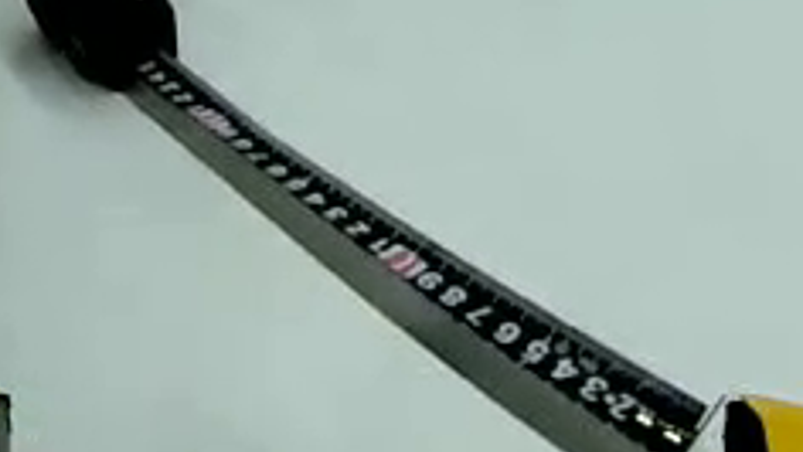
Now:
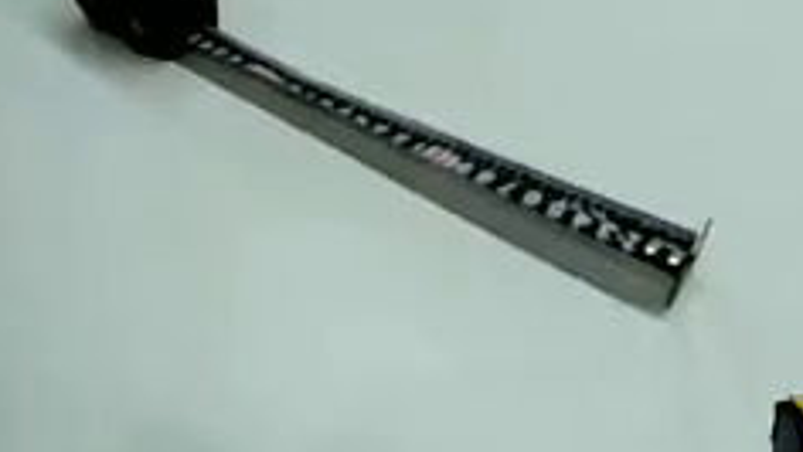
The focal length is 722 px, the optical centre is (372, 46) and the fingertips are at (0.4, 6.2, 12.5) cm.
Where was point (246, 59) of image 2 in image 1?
[197, 99]
